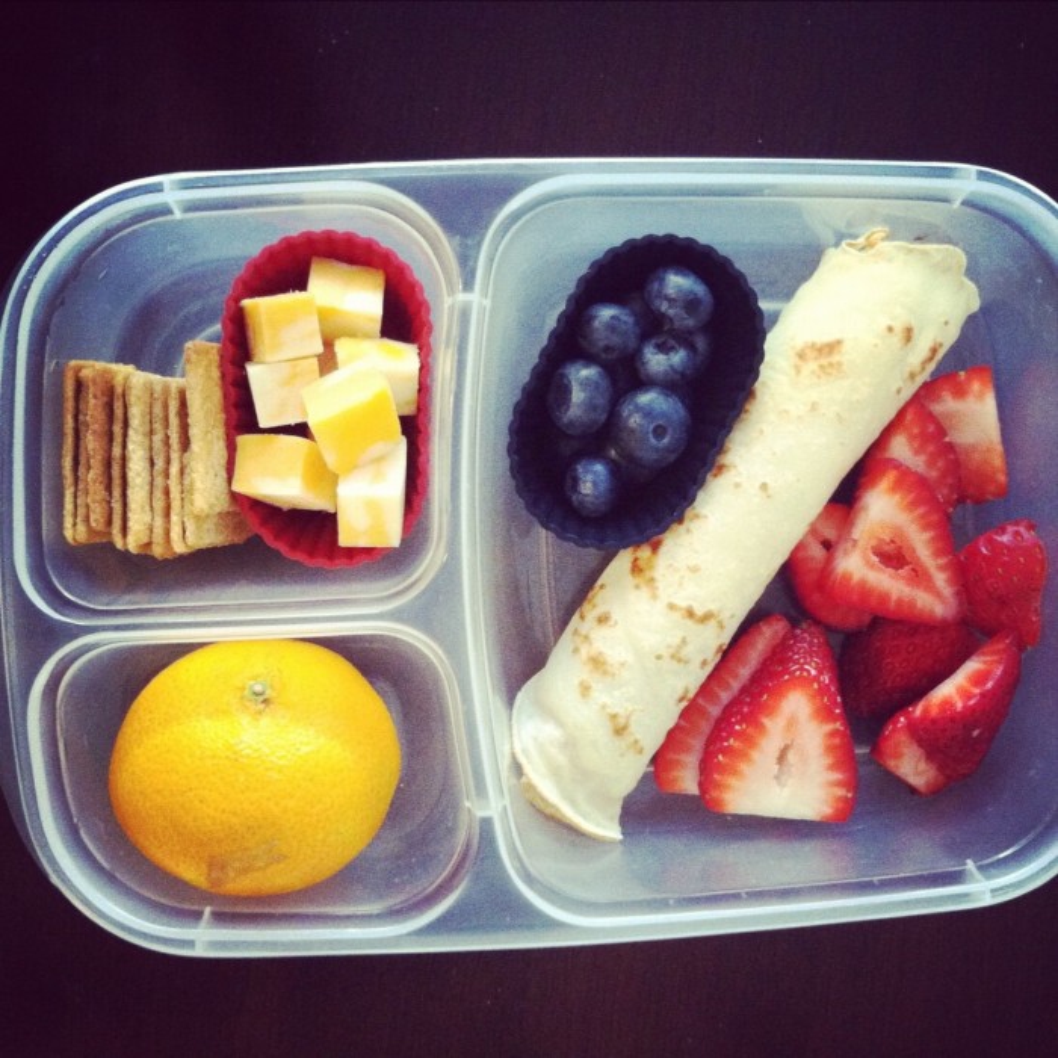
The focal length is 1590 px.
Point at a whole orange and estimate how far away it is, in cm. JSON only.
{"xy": [254, 767], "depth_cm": 34.0}
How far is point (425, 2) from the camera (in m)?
0.394
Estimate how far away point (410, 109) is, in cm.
39.3
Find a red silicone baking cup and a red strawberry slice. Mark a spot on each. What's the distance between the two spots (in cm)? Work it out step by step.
Red silicone baking cup: at (239, 401), depth ≈ 35.9 cm
Red strawberry slice: at (785, 739), depth ≈ 37.7 cm
Gap in the image plane ≈ 14.8 cm
Depth gap = 37.7 - 35.9 = 1.8 cm
Distance = √(gap in the image plane² + depth gap²) = √(14.8² + 1.8²) = 14.9 cm
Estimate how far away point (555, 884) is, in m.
0.375
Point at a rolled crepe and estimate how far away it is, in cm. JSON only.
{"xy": [733, 522], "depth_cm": 36.2}
